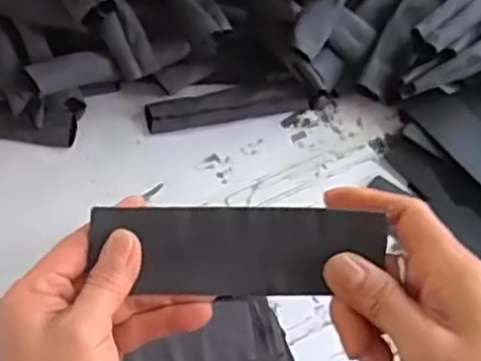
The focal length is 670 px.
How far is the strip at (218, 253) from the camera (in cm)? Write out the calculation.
Edge pixels: (86, 253), (386, 251)
Actual size ≈ 15.3 cm
Apparent size = √((386 − 86)² + (253 − 251)²) = 300 px
Depth = focal length × actual size ÷ apparent size = 670 × 15.3 ÷ 300 = 34.2 cm
